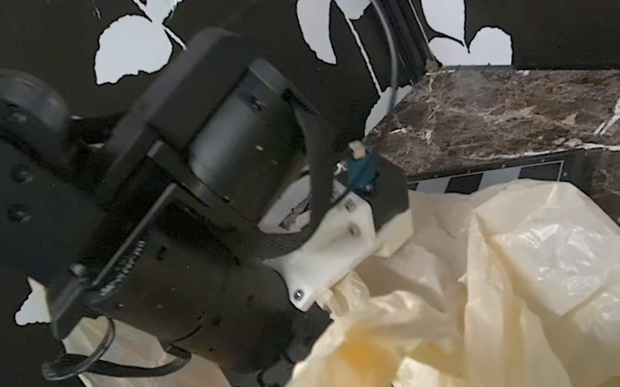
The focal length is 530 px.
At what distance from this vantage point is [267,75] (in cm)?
22.2

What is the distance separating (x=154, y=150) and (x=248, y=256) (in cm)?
7.2

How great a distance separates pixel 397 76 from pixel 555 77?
251mm

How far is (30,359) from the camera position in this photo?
58.6 cm

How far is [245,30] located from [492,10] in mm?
295

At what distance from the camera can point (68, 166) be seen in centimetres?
19.6

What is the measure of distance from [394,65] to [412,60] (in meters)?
0.047

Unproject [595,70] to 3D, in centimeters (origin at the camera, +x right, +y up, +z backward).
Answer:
(28.5, 11.3, -55.2)

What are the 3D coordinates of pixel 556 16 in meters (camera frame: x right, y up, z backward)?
(0.264, 0.176, -0.593)

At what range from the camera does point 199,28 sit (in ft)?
2.065

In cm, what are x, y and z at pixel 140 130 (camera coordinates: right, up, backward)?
(-6.7, 2.3, -20.8)

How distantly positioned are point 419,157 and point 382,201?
31.1cm

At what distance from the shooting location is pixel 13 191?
188 mm

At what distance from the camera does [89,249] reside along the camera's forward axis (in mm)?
209

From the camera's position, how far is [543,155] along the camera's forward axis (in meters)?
0.460

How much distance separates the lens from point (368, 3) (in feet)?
2.443

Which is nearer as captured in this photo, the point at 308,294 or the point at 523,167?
the point at 308,294

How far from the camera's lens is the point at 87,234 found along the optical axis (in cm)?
20.3

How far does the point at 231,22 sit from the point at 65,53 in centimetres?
18.8
